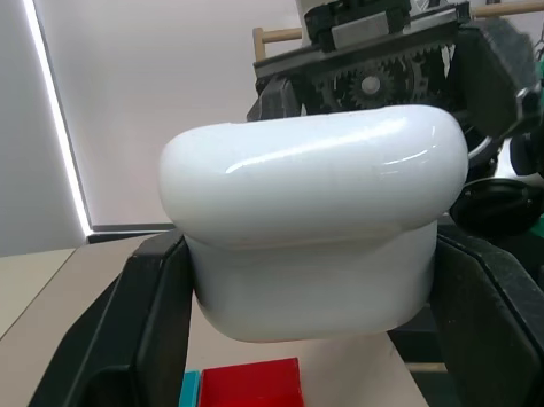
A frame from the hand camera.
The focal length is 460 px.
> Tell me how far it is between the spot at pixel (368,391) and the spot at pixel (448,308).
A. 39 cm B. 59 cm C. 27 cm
C.
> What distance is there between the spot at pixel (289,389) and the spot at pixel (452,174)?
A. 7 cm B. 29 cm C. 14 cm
B.
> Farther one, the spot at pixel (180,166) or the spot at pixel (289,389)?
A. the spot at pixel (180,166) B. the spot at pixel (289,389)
B.
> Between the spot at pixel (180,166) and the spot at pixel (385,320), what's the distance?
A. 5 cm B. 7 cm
A.
